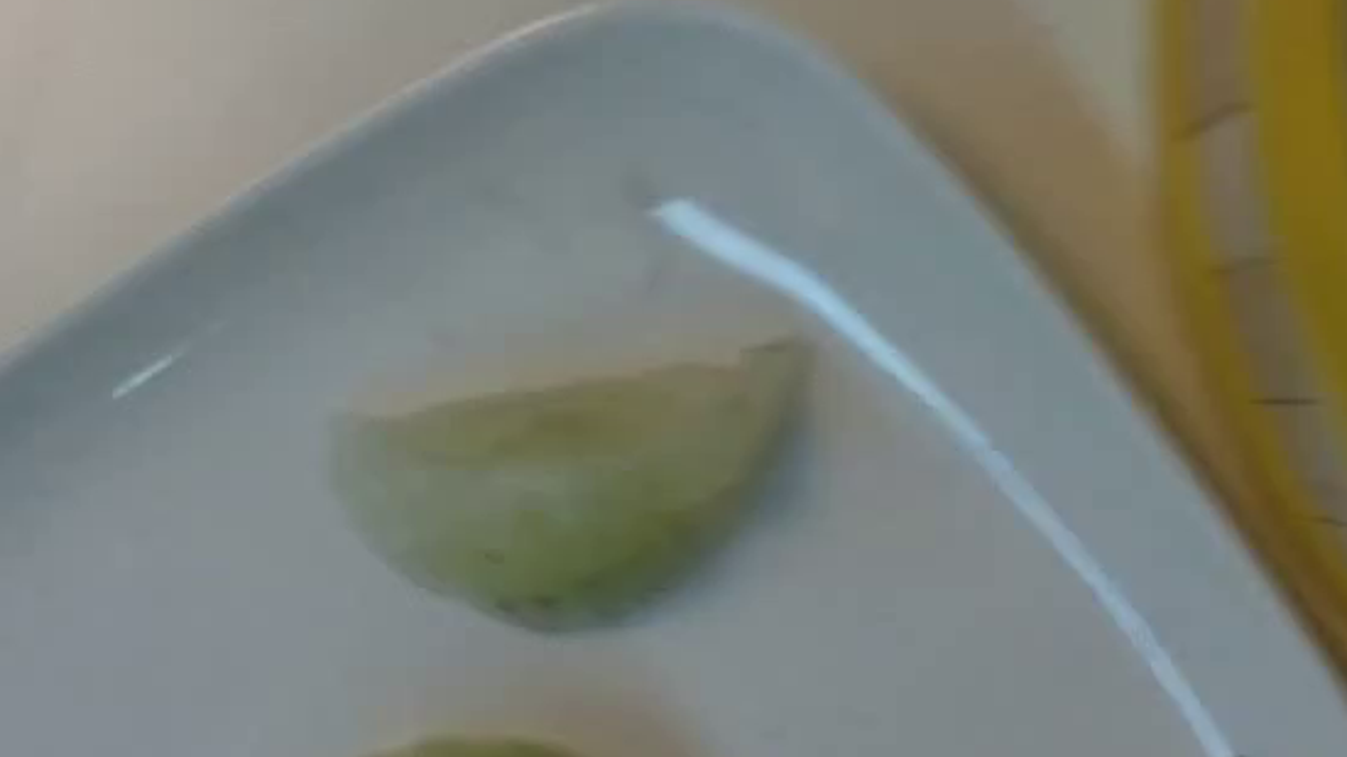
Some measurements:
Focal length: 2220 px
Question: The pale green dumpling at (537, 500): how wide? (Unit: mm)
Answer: 32

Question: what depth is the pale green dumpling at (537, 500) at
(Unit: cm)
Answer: 29.2

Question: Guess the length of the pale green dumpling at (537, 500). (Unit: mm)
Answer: 53

